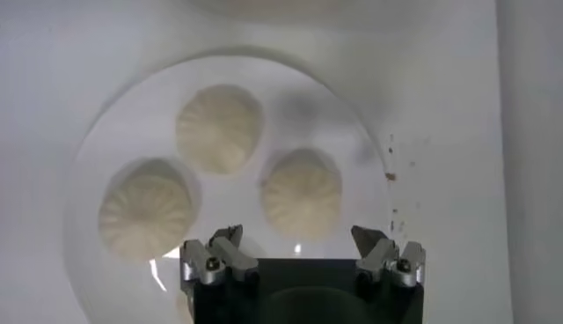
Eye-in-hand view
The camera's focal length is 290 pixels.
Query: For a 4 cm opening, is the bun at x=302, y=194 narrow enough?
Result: No.
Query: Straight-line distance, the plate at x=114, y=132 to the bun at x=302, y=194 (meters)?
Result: 0.195 m.
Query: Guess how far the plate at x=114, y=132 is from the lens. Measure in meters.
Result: 0.273 m.
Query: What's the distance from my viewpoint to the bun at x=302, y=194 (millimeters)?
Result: 309 mm.
